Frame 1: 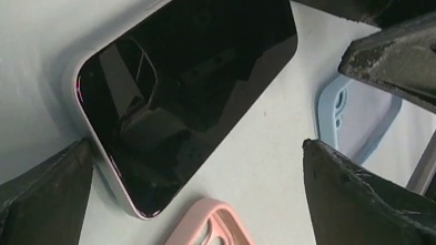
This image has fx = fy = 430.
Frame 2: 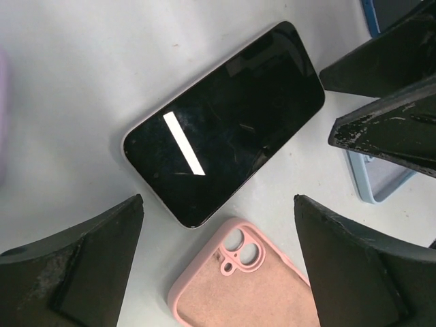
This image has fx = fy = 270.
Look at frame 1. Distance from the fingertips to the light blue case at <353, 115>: 22.5 cm.
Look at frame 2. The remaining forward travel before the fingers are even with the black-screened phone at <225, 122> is 4.4 cm.
